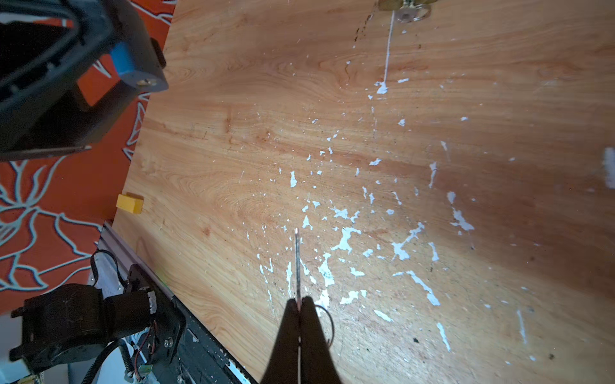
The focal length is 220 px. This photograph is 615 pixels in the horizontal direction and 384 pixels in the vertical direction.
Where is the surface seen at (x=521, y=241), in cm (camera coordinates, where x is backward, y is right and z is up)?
(-16.1, 16.5, -3.9)

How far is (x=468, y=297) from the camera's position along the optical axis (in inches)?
6.73

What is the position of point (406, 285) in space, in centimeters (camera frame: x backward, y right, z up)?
(-19.4, 9.6, -8.4)

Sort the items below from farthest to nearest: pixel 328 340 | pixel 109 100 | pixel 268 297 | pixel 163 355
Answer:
pixel 163 355
pixel 268 297
pixel 328 340
pixel 109 100

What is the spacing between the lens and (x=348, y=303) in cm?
21.7

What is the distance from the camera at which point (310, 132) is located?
27.3cm

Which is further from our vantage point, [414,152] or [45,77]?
[414,152]

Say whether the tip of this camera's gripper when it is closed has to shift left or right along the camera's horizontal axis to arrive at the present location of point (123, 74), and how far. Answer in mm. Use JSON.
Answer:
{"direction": "left", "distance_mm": 82}

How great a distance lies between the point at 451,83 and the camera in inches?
7.89

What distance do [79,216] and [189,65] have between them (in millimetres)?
436

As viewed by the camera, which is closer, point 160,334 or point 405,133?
point 405,133

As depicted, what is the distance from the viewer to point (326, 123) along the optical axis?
0.26 meters

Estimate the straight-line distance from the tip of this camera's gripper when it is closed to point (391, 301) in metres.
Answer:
0.14

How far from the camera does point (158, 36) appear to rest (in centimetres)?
56.3

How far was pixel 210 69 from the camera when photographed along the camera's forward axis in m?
0.41

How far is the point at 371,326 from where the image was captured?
20.3 centimetres

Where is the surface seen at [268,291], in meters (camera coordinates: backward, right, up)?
(-0.268, -0.039, -0.123)

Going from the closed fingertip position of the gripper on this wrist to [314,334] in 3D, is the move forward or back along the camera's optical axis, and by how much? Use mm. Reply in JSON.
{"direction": "back", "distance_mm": 23}

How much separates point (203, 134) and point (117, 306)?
291mm

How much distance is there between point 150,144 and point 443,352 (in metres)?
0.60

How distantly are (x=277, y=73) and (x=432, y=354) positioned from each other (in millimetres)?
350

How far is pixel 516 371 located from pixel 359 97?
0.25 metres

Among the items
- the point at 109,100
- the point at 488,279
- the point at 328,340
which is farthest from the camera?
the point at 328,340

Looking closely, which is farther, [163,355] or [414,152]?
[163,355]

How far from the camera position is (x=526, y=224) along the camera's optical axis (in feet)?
0.53

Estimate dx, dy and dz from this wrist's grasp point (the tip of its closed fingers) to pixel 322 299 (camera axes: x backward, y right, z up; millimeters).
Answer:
(-138, 25, -65)

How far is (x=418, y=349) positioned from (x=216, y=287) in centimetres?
26.0
